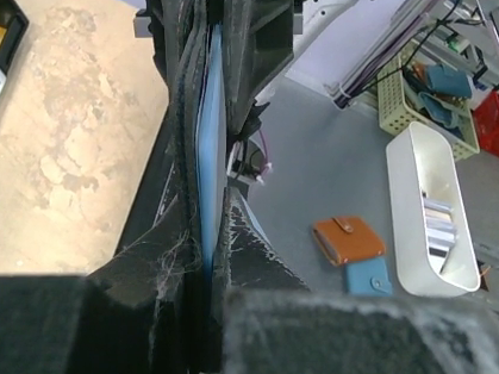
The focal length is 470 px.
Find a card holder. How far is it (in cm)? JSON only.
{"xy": [347, 240], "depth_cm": 72.5}
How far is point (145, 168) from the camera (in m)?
0.681
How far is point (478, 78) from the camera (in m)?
1.398
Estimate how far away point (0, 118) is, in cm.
61.8
